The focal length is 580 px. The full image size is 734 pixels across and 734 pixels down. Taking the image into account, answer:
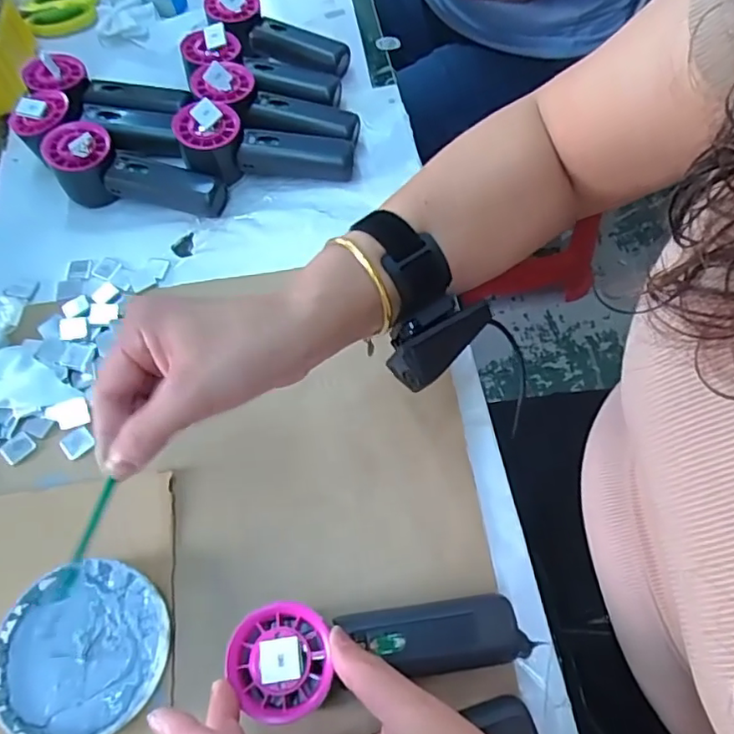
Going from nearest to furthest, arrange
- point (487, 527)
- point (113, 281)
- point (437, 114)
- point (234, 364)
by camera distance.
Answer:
point (234, 364) < point (487, 527) < point (113, 281) < point (437, 114)

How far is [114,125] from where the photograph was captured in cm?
53.6

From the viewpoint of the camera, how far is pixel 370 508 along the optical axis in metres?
0.389

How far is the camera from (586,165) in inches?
13.01

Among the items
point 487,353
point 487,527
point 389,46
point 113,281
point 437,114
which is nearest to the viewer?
point 487,527

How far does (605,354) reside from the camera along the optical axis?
4.073ft

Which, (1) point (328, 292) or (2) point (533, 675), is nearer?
(1) point (328, 292)

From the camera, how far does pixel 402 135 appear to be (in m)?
0.563

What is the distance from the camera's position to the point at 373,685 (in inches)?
10.81

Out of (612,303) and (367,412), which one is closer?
(367,412)

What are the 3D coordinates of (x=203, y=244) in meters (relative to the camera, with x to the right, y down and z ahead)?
(-0.145, -0.109, 0.513)

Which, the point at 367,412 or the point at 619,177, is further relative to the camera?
the point at 367,412

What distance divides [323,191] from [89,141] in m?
0.211

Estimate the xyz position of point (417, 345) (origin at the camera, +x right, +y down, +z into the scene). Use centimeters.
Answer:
(3.0, -1.3, 33.9)

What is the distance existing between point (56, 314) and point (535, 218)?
39.1 cm

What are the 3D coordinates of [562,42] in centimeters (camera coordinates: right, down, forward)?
(26.2, -43.5, 77.4)

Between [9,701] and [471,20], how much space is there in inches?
34.59

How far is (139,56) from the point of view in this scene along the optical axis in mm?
654

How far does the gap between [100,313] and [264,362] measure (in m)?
0.239

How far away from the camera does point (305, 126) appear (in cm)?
53.2

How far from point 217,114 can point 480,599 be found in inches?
17.49

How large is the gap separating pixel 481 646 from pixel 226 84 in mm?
511

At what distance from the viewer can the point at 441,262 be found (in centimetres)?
33.2
